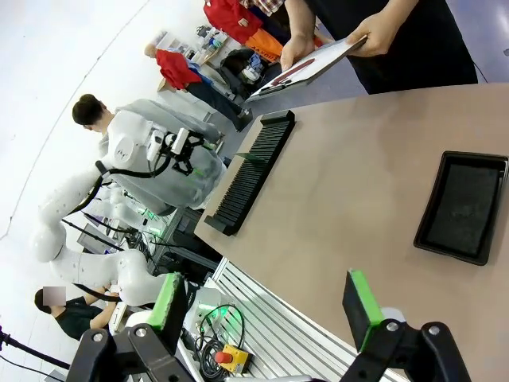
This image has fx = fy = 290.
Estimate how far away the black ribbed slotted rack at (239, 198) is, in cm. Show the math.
True size ≈ 48.0 cm
Edge pixels: (218, 230), (286, 111)
Apparent size = √((286 - 218)² + (230 - 111)²) = 137 px
Depth = focal length × true size / apparent size = 290 × 48.0 / 137 = 101.6 cm
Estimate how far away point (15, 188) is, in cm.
367.8
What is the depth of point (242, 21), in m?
2.69
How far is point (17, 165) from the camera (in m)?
3.63
